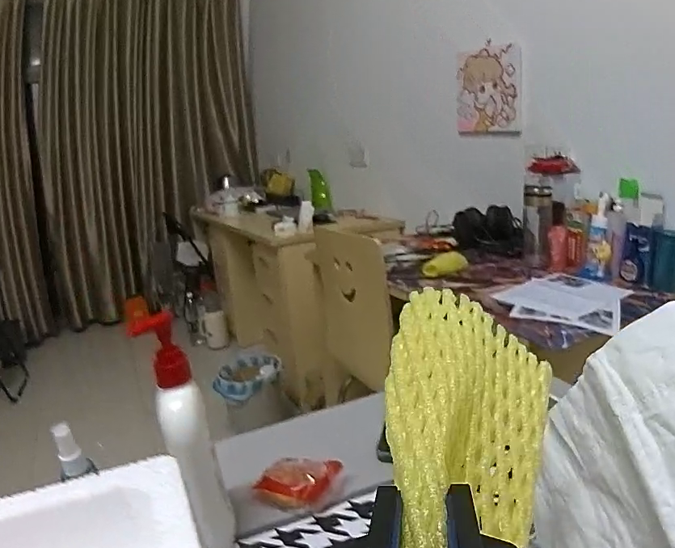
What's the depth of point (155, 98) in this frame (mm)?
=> 3415 millimeters.
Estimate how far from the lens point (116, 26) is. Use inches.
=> 123.3 inches.
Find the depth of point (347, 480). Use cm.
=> 44.6 centimeters.
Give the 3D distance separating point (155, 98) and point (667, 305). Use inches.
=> 150.8 inches.
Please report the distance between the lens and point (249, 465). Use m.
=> 0.484 meters.
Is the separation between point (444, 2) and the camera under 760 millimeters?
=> No.
